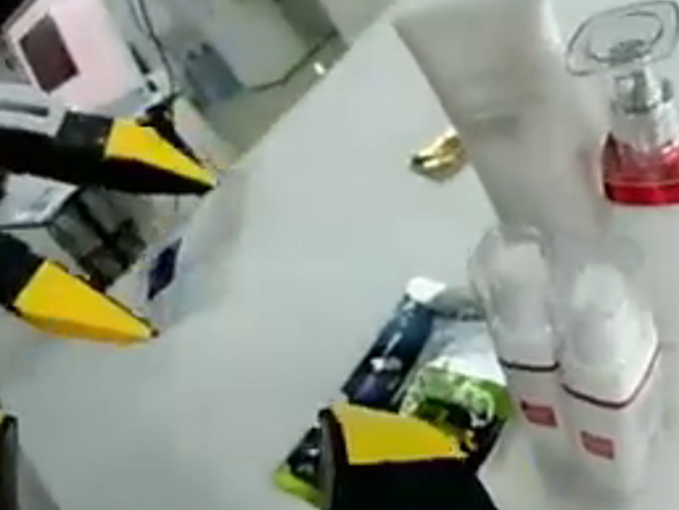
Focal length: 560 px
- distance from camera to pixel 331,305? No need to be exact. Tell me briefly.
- Maybe 42 cm.
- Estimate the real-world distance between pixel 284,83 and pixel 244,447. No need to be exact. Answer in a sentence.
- It comes to 373 cm.
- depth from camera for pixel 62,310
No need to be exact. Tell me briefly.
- Approximately 18 cm.
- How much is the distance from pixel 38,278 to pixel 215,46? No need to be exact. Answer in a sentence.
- It's about 386 cm.
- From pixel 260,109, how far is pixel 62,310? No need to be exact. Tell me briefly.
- Estimated: 356 cm.
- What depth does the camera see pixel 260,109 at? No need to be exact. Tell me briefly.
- Roughly 358 cm.
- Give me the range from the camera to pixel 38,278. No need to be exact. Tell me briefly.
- Depth: 18 cm.
